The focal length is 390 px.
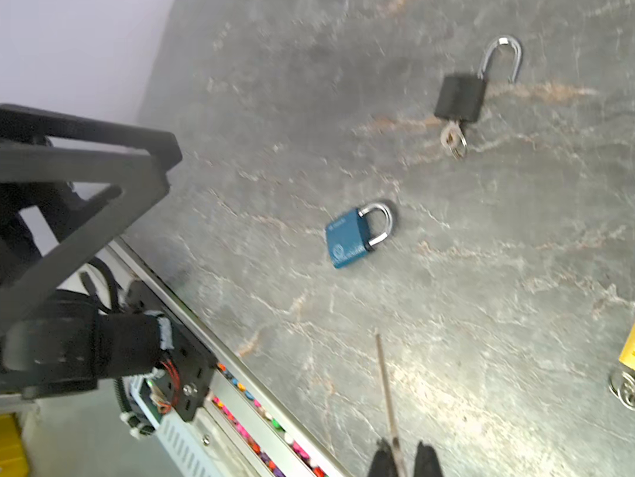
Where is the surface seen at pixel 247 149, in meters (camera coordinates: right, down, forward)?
(-0.070, -0.090, 0.451)

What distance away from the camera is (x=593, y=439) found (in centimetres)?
19.1

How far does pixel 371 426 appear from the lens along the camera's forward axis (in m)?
0.293

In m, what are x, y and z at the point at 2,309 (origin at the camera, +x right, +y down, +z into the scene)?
(-0.108, 0.024, 0.167)

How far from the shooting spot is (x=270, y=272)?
39.7cm

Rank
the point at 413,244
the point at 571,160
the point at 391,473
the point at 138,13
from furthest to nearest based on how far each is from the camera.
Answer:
the point at 138,13 > the point at 413,244 > the point at 571,160 > the point at 391,473

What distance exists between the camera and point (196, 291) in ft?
1.576

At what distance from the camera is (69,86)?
62.2 centimetres

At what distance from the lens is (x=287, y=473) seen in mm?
350

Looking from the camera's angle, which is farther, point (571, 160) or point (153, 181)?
point (571, 160)

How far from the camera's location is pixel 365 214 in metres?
0.323

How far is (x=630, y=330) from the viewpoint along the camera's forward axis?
18.5cm

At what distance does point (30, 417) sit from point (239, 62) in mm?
630

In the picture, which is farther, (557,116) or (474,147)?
(474,147)

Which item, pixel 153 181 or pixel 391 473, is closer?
pixel 391 473

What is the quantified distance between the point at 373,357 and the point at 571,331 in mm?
145

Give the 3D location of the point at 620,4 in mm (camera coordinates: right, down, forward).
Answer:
(185, -135, 210)

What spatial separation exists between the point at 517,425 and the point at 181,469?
0.367 meters

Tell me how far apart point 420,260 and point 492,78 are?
0.132 m

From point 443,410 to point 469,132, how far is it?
0.603 feet

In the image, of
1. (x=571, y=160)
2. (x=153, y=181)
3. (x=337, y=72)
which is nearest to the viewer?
(x=153, y=181)

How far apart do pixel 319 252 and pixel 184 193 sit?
0.243 meters

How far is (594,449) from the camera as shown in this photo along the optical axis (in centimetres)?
18.9
